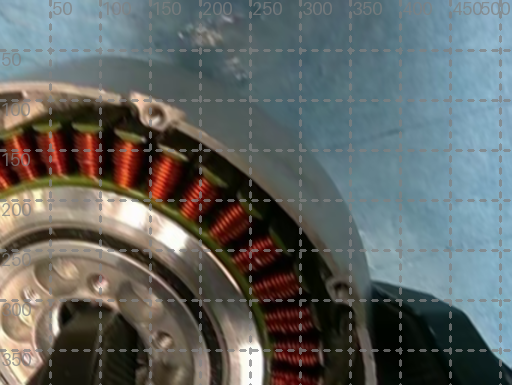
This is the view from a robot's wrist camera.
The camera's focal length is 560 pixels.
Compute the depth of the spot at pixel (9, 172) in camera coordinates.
87 mm
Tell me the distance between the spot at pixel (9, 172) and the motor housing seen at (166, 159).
28 mm
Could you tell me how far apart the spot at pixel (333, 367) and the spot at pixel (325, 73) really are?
70 mm
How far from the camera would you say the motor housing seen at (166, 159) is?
80 mm
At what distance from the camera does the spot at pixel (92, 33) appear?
137 mm
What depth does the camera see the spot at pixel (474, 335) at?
76 mm
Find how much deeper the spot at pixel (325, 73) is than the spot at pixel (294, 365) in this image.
44 mm
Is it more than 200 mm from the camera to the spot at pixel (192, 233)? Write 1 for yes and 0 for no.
0
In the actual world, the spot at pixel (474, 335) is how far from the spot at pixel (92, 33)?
109 mm
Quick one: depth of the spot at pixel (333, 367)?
94 mm
